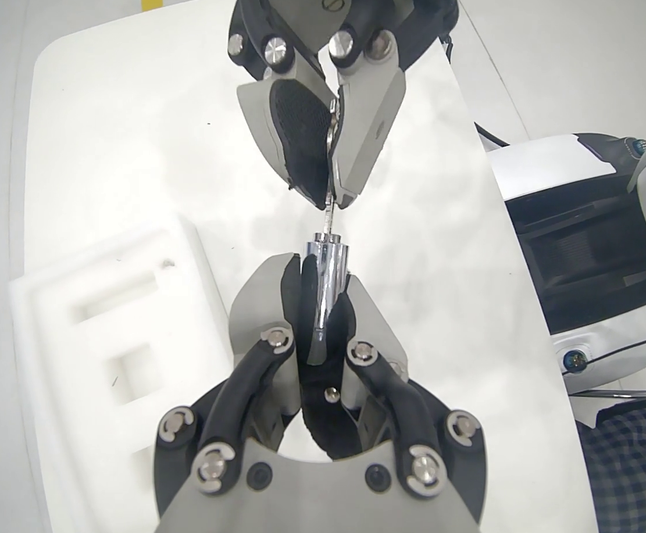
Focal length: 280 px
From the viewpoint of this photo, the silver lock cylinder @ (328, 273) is 10.8 cm away.
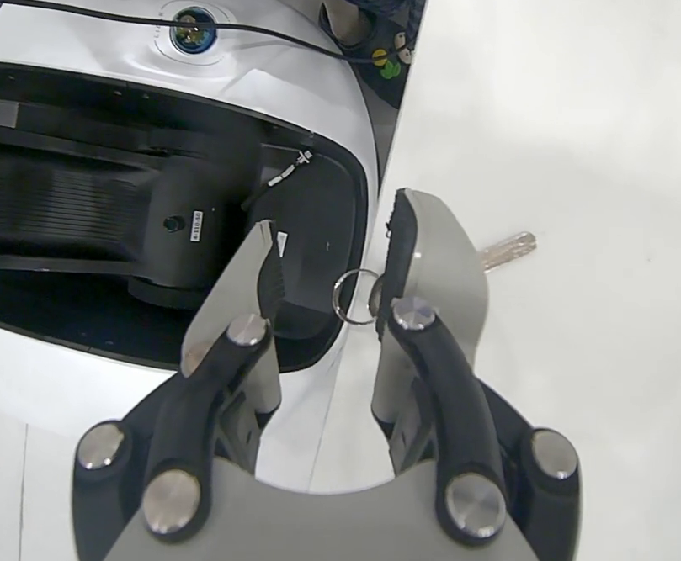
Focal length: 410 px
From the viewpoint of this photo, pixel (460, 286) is 8.7 cm away.
